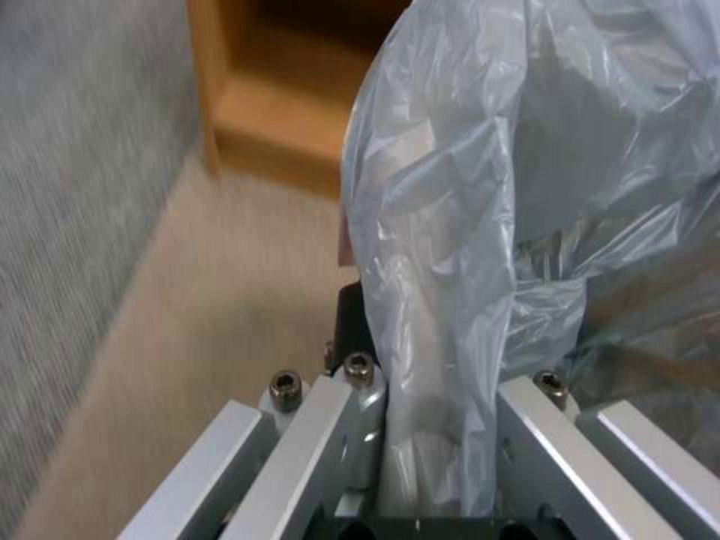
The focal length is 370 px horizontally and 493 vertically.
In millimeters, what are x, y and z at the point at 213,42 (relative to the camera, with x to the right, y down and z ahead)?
(-161, -184, 395)

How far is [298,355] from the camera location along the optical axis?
397mm

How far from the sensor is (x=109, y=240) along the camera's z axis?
40.5cm

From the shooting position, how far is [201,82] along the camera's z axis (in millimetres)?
395

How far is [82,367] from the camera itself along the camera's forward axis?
1.119 feet

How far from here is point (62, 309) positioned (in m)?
0.360

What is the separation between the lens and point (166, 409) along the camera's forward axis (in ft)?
1.123

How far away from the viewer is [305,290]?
16.96 inches

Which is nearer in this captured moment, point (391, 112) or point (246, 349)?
point (391, 112)

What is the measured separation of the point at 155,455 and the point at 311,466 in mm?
322

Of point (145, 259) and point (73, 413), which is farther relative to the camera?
point (145, 259)

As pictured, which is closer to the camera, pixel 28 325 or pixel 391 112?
pixel 391 112

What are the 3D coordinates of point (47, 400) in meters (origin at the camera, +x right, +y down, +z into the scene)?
(-0.280, 0.087, 0.323)

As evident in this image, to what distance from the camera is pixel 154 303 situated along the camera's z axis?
384 mm

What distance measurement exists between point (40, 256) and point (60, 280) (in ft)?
0.106

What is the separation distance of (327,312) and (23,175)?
36.6 cm

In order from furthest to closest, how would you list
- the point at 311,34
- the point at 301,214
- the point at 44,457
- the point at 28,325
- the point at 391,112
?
the point at 311,34
the point at 301,214
the point at 28,325
the point at 44,457
the point at 391,112

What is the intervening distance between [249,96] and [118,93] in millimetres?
207

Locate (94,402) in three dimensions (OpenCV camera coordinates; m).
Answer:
(-0.244, 0.090, 0.332)

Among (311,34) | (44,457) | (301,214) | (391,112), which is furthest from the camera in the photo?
(311,34)

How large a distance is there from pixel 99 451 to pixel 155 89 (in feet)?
1.262

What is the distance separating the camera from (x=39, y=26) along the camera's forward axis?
53.0 cm

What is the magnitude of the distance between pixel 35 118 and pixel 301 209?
34.0cm
